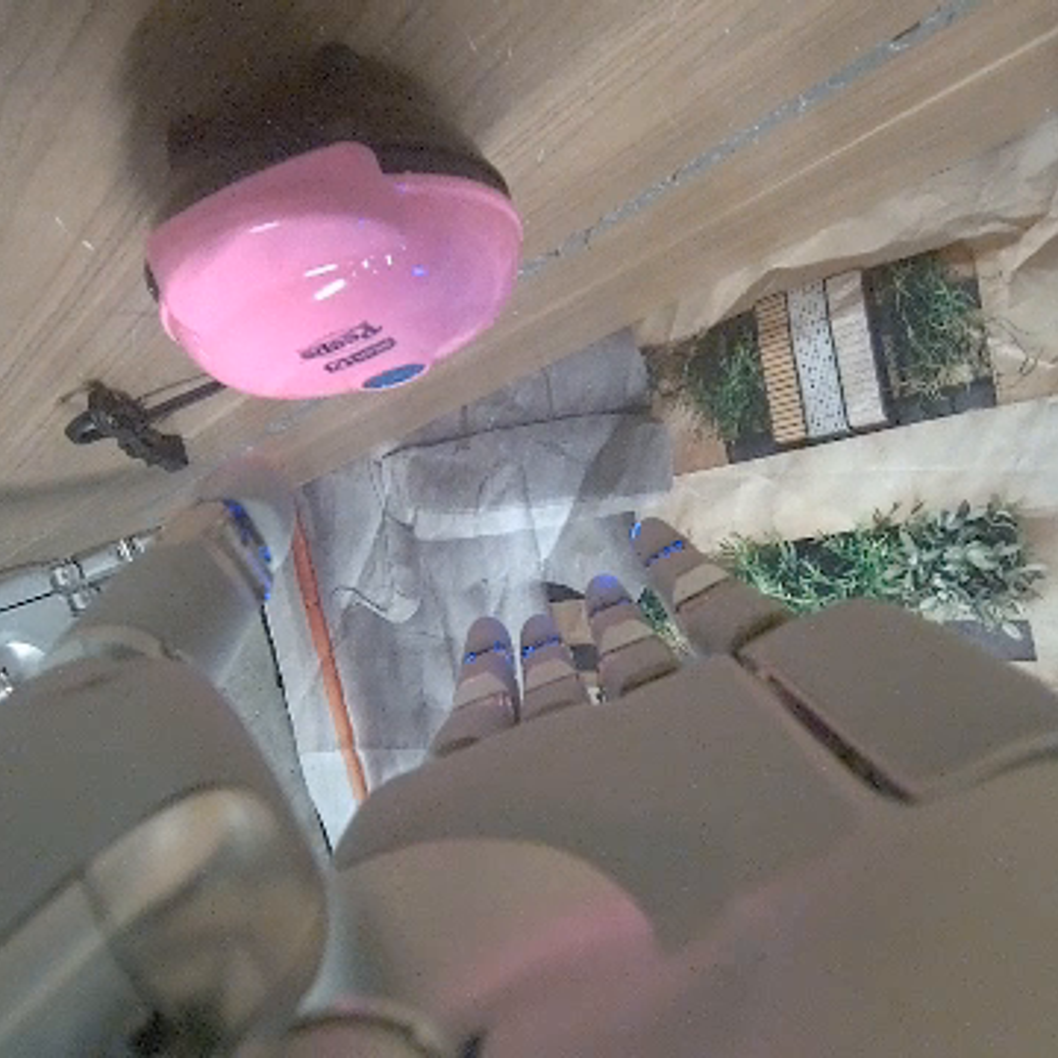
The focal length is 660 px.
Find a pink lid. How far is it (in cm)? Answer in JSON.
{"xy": [333, 265], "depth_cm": 17.2}
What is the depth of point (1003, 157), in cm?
48.5
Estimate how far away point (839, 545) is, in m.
0.58
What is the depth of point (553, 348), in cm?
64.3
